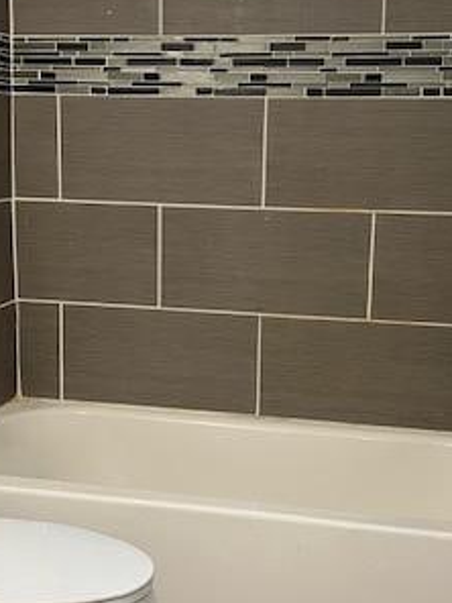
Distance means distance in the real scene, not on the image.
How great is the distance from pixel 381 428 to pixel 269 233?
0.63m

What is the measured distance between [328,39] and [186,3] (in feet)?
1.33

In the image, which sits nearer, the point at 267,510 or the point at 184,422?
the point at 267,510

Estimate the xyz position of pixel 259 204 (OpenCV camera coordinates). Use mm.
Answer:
(93, -269, 2748)

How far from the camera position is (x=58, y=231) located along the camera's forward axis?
2885mm

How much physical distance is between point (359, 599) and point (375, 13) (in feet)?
4.86

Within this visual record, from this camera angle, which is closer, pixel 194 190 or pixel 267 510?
pixel 267 510

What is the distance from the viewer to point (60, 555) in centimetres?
184

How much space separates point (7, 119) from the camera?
282cm

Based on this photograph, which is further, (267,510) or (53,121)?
(53,121)

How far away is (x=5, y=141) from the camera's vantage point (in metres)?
2.82

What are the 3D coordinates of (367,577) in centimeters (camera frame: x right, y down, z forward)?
(30, 59, 213)

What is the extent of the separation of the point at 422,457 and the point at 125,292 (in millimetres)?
957

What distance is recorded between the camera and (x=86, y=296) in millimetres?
2904

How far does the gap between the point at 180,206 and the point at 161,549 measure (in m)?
1.00

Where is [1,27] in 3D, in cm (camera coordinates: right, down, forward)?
(-63, -76, 274)

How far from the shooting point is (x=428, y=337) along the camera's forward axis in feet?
8.90

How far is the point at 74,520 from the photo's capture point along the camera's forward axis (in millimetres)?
2284

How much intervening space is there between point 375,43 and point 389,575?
53.6 inches

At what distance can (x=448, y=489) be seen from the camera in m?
2.69

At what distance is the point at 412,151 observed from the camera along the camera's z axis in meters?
2.64
